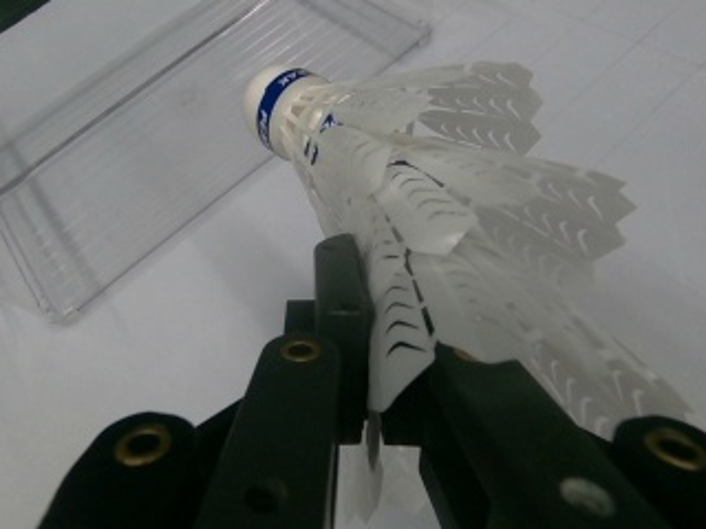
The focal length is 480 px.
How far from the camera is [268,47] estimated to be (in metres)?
0.286

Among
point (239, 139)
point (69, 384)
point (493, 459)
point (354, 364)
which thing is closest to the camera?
point (493, 459)

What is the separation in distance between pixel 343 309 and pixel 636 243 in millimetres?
164

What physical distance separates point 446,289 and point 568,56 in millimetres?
215

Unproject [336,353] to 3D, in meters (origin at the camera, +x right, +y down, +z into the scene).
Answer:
(-0.003, 0.013, 0.071)

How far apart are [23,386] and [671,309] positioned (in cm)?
27.0

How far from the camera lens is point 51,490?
0.604 ft

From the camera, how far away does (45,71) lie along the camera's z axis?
0.317 metres

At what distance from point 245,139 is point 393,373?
8.21 inches

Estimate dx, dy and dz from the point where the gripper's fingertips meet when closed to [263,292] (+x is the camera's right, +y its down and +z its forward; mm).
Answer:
(-41, 6, 98)

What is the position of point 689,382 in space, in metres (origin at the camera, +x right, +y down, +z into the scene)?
(0.114, 0.040, 0.169)

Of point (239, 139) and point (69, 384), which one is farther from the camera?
point (239, 139)

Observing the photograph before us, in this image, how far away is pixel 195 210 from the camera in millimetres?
237

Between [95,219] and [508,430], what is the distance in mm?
246

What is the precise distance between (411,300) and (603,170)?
168 millimetres

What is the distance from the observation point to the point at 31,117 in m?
0.296

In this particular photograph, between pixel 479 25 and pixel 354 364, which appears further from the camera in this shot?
pixel 479 25

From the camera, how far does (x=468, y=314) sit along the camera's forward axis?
81 millimetres

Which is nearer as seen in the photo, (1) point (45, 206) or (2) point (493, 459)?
(2) point (493, 459)

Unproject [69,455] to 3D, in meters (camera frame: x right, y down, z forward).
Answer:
(-0.117, 0.079, 0.190)

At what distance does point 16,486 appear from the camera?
187 millimetres

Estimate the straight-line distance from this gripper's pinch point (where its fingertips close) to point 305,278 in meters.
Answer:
0.101

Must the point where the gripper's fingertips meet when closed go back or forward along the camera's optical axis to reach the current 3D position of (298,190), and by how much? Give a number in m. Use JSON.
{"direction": "forward", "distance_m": 0.122}

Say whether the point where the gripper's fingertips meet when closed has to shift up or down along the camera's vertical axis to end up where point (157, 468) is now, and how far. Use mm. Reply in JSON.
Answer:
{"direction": "down", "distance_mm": 17}

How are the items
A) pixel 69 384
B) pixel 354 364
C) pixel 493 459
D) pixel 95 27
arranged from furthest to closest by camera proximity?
pixel 95 27 → pixel 69 384 → pixel 354 364 → pixel 493 459

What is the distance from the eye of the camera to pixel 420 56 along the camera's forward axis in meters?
0.263

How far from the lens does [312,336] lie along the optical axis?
0.247ft
